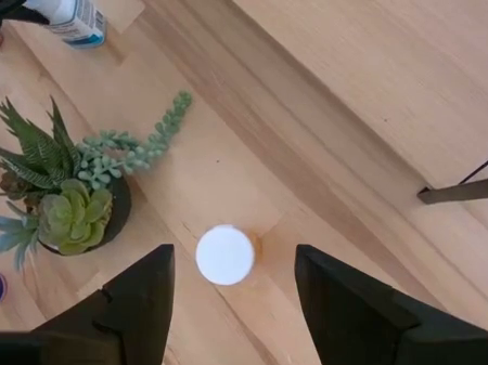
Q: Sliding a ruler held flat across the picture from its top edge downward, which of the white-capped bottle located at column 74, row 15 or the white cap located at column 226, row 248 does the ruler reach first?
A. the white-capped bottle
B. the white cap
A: A
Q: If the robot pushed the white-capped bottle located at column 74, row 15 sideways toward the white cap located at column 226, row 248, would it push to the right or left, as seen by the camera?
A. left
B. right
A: B
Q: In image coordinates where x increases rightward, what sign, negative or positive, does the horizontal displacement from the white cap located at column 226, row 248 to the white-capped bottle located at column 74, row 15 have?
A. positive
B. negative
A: B
